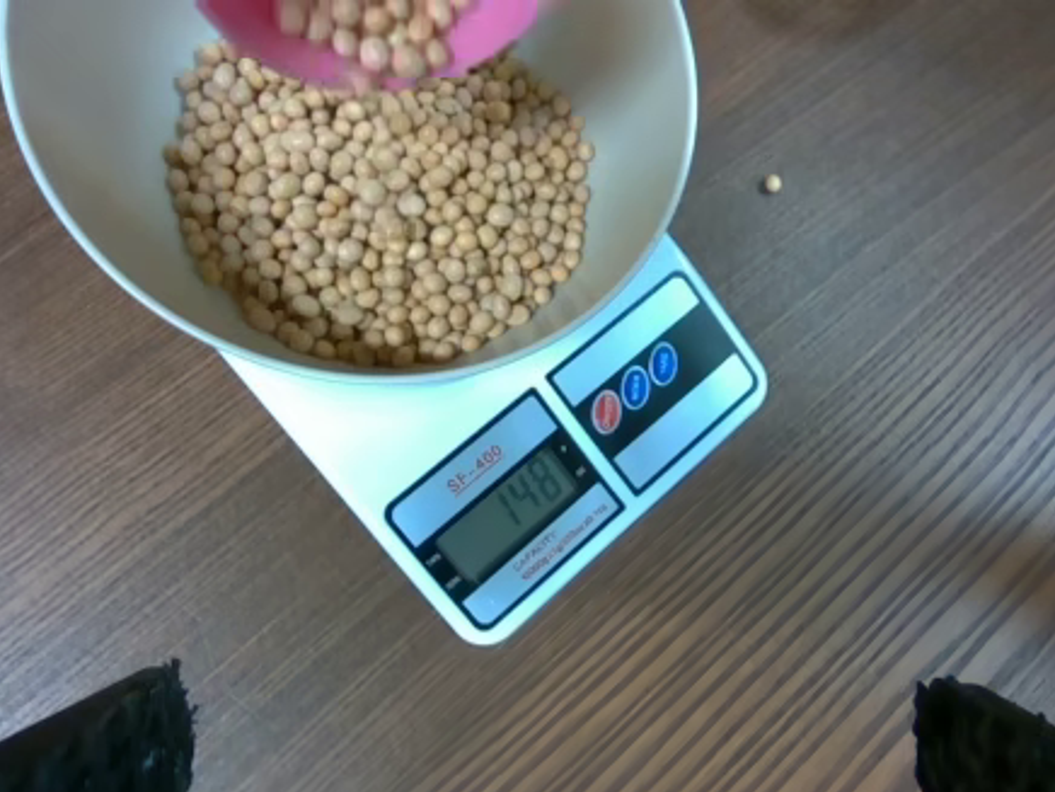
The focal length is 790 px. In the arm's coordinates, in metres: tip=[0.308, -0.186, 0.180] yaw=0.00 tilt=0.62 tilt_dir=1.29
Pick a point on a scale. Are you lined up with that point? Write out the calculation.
Scale: at (521, 507)
Going straight down, the gripper lands at: (467, 607)
Error right in the picture ≈ 0.018 m
Error up in the picture ≈ 0.034 m
Picture right, in the arm's axes = (cos(yaw), sin(yaw)) = (cos(0.00), sin(0.00)) = (1.000, 0.000)
Picture up, in the arm's axes = (-sin(yaw), cos(yaw)) = (0.000, 1.000)
Move = error right × picture right + error up × picture up = 0.018 × (1.000, 0.000) + 0.034 × (0.000, 1.000) = (0.018, 0.034) m
Target = tip + move = (0.308, -0.186) + (0.018, 0.034) = (0.326, -0.152) m
Length of the move = √(0.018² + 0.034²) = 0.038 m
Lined up (within 0.02 m)? 0.038 ≥ 0.02, so no
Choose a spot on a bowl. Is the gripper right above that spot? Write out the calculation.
Bowl: at (649, 146)
Going straight down, the gripper lands at: (467, 607)
Error right in the picture ≈ 0.044 m
Error up in the picture ≈ 0.135 m
Picture right, in the arm's axes = (cos(yaw), sin(yaw)) = (cos(0.00), sin(0.00)) = (1.000, 0.000)
Picture up, in the arm's axes = (-sin(yaw), cos(yaw)) = (0.000, 1.000)
Move = error right × picture right + error up × picture up = 0.044 × (1.000, 0.000) + 0.135 × (0.000, 1.000) = (0.044, 0.135) m
Target = tip + move = (0.308, -0.186) + (0.044, 0.135) = (0.352, -0.051) m
Length of the move = √(0.044² + 0.135²) = 0.142 m
Lined up (within 0.02 m)? 0.142 ≥ 0.02, so no
